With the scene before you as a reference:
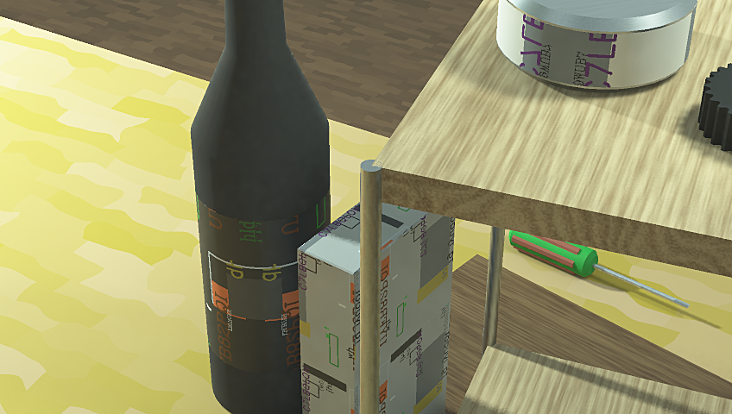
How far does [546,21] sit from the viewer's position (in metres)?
0.545

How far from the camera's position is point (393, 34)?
2576 millimetres

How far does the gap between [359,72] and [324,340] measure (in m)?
1.795

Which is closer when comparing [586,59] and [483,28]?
[586,59]

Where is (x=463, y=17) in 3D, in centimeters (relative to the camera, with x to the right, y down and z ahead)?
(19.6, -37.9, 263.8)

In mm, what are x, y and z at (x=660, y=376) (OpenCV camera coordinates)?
(186, 107, 834)

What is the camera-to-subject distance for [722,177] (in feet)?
1.660

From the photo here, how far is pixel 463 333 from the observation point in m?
0.867

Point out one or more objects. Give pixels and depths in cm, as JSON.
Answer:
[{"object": "screwdriver", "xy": [573, 259], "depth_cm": 90.9}]

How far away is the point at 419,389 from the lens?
0.760 m

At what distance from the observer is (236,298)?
74.7 cm

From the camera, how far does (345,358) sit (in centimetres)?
68.5

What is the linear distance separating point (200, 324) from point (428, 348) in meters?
0.191

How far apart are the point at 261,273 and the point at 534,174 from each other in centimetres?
26.2

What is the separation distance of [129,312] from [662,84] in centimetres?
44.7

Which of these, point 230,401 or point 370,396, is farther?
point 230,401

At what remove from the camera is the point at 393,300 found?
69.3cm

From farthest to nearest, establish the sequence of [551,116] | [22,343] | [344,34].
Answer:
[344,34], [22,343], [551,116]
